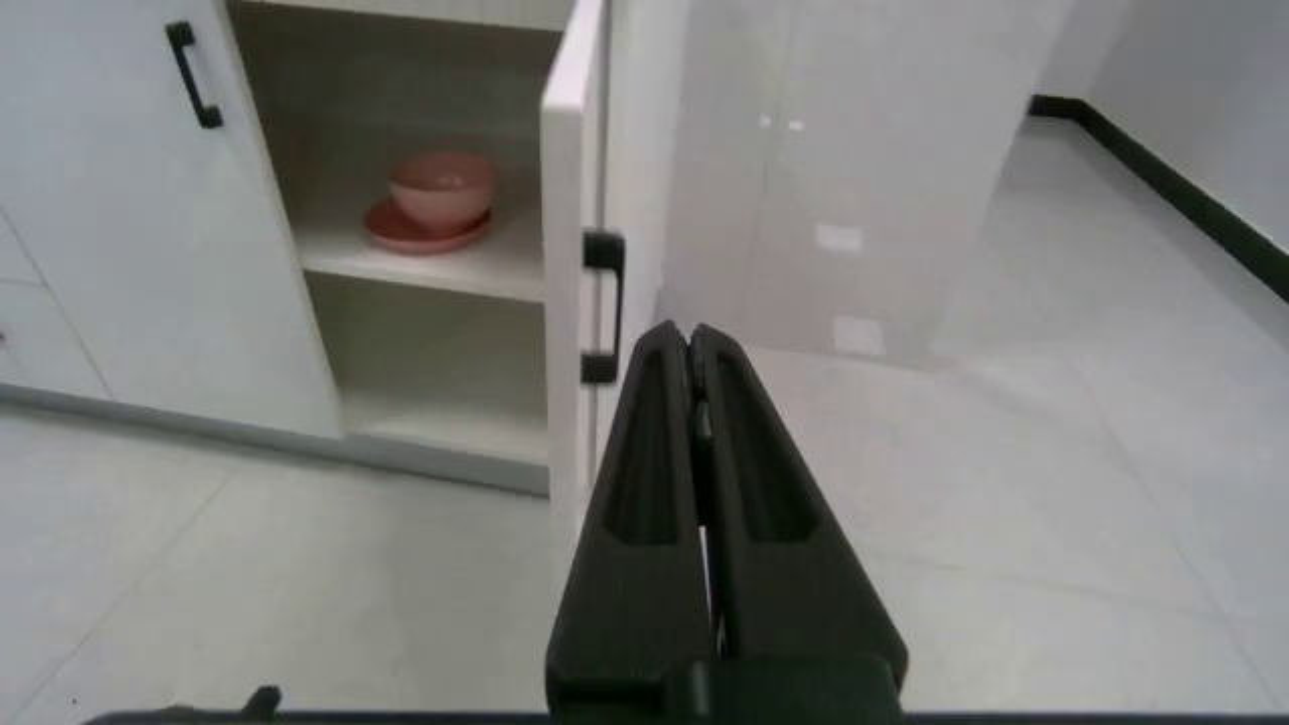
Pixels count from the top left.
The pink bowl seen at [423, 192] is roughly 0.13 m across.
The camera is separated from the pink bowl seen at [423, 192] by 0.84 m.
